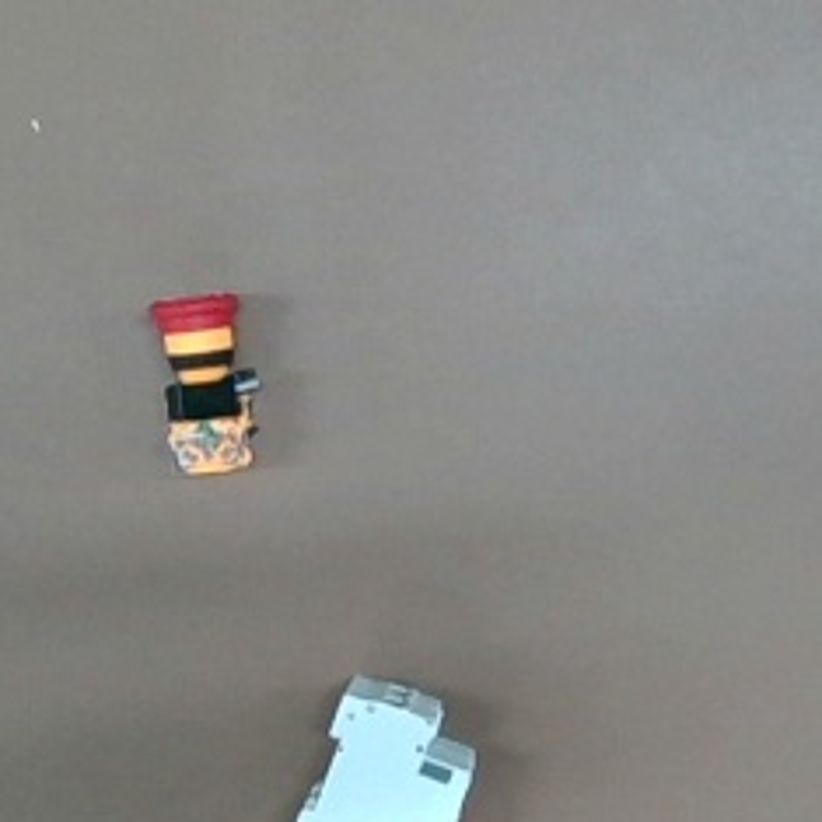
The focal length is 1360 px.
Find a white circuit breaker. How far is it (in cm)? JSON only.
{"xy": [393, 788], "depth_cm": 59.7}
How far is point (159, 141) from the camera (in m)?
0.598
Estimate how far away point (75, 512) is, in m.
0.618
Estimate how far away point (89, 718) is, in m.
0.630
